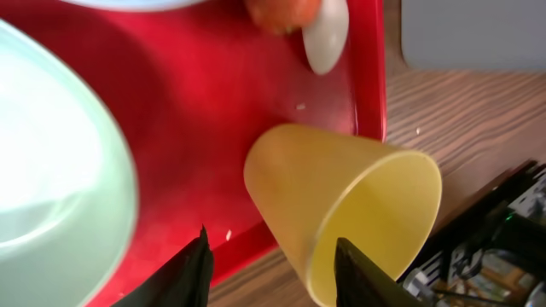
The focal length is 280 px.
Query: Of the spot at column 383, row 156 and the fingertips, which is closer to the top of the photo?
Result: The spot at column 383, row 156.
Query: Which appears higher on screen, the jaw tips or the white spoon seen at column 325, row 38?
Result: The white spoon seen at column 325, row 38.
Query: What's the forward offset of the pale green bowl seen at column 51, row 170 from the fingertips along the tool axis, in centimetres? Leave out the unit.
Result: 3.5
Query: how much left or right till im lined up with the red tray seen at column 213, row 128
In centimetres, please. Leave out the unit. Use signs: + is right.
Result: -3.2
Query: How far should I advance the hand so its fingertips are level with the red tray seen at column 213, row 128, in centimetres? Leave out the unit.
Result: 7.3
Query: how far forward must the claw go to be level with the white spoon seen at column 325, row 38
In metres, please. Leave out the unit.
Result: 0.099
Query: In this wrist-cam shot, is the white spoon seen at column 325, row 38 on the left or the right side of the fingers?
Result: right
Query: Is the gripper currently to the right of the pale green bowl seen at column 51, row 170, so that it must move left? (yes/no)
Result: Yes.
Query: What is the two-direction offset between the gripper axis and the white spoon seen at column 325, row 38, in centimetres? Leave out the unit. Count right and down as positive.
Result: [3.0, -6.2]
